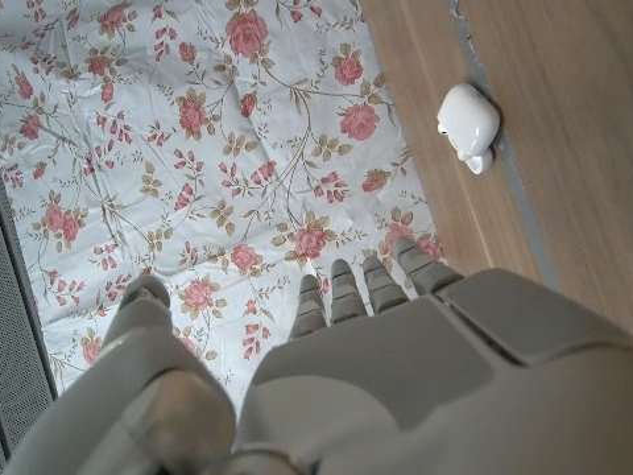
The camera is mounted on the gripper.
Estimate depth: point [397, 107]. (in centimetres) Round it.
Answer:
48 cm
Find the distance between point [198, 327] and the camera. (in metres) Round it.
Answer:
0.56 m
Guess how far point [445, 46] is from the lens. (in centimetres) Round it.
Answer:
27 cm
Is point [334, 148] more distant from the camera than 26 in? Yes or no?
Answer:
No
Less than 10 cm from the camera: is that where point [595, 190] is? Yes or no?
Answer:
No
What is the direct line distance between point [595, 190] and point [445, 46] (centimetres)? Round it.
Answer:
17 cm
